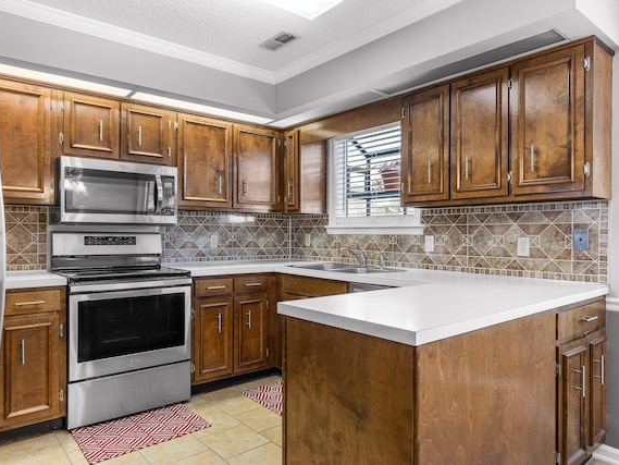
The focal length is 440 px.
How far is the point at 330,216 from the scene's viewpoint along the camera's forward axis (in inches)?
161

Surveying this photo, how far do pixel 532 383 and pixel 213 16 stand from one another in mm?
2619

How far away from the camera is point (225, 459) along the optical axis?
2317 millimetres

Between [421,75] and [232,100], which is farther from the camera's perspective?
[232,100]

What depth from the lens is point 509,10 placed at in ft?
7.20

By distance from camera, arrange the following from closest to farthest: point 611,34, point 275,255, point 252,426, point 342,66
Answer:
1. point 611,34
2. point 252,426
3. point 342,66
4. point 275,255

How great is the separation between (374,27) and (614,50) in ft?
4.45

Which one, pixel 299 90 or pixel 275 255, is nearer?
pixel 299 90

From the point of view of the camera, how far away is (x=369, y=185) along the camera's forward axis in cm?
376

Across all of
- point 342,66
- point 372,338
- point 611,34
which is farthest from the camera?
point 342,66

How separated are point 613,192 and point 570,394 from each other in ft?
3.65

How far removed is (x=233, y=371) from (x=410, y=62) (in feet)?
8.20

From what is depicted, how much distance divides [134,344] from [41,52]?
1.88 meters

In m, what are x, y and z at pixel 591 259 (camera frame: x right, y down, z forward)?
(1.55, 0.15, 2.44)

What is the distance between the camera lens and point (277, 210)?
4047mm

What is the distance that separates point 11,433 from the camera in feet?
8.32

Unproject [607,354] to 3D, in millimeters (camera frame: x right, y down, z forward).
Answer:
(1588, 649, 2353)

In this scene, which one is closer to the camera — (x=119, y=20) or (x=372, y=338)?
(x=372, y=338)

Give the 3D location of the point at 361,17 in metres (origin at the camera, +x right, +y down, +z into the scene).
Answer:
(0.33, -1.35, 2.78)

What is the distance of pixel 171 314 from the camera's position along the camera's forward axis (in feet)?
9.90

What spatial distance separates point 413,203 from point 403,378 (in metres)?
1.88

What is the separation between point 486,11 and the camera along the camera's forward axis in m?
2.30

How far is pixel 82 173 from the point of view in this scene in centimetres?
295
